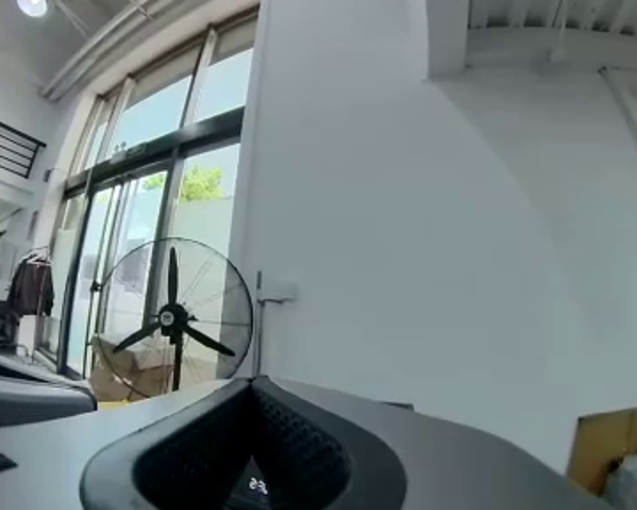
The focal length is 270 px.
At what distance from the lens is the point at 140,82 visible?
110.15 inches

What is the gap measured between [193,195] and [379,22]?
6.133ft

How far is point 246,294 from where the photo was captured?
122.3cm

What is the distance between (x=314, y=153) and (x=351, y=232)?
495mm

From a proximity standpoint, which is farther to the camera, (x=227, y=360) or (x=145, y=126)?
(x=145, y=126)

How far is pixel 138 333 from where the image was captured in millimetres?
1023

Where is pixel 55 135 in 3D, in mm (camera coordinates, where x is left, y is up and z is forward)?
(4251, 2003, 2861)

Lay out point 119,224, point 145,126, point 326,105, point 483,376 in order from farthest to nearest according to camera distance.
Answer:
point 145,126
point 119,224
point 326,105
point 483,376

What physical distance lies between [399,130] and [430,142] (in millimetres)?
171

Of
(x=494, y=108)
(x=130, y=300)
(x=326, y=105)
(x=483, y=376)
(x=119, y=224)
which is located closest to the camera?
(x=483, y=376)

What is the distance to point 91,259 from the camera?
7.380 ft

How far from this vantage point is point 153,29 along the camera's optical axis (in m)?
2.451

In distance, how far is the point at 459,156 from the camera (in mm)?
1195

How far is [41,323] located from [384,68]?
14.881 ft

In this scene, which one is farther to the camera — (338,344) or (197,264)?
(197,264)

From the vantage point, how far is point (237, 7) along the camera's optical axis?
2393 millimetres

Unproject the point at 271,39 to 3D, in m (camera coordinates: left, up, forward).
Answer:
(0.291, 1.661, 1.701)

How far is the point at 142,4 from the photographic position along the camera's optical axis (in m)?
2.104

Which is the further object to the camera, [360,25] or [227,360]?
[360,25]

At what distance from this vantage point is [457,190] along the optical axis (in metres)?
1.171

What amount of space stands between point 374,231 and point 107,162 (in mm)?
3079

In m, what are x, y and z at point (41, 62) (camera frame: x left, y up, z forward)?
(4.555, 3.359, 2.393)

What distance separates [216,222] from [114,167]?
1754mm
